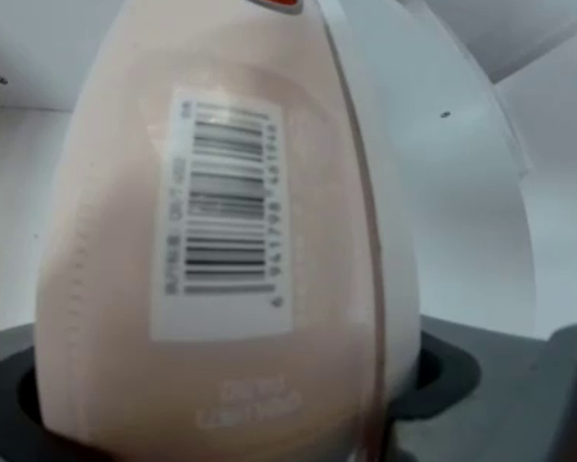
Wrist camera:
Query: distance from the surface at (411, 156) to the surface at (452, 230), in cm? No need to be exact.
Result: Roughly 13 centimetres.
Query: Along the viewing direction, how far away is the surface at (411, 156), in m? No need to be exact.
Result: 0.35 metres, roughly.
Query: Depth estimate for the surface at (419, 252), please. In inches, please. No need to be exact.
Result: Approximately 14 inches.
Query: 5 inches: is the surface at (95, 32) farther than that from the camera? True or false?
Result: true
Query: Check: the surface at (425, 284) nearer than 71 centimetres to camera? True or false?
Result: true
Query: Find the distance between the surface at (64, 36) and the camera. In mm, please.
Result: Estimated at 173 millimetres.
